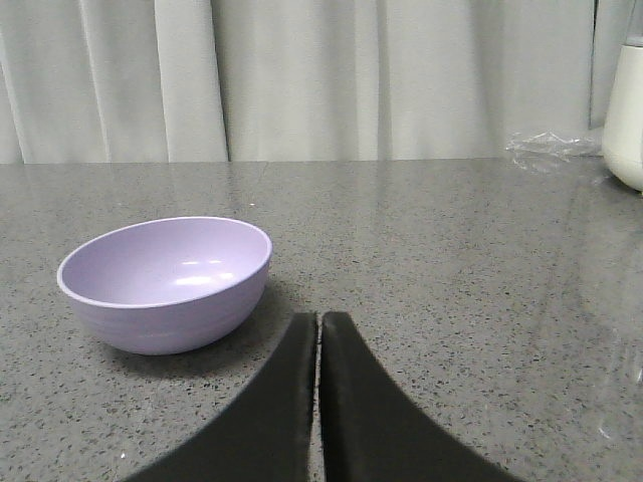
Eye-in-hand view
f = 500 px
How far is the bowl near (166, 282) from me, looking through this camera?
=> 37.3 cm
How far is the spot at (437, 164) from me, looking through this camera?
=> 75.0 cm
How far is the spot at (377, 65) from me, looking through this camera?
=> 74.6 cm
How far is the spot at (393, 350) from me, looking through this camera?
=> 32.4 cm
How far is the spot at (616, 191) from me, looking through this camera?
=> 60.1 cm
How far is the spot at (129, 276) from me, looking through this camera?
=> 36.3 cm
